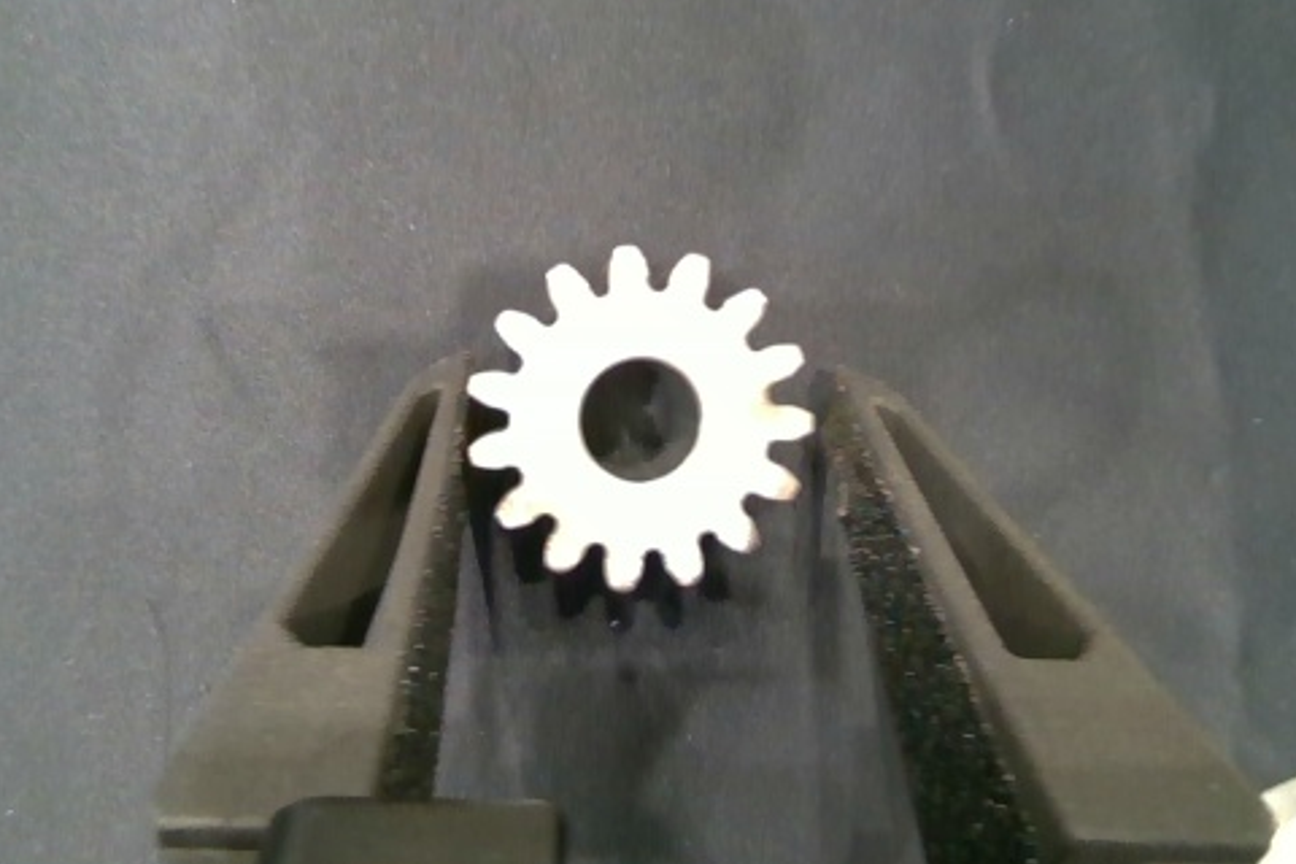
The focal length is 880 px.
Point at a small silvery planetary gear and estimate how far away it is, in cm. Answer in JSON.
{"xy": [646, 419], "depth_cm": 13.0}
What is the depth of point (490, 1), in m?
0.127
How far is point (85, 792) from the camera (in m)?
0.131
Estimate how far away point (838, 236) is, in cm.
13.1
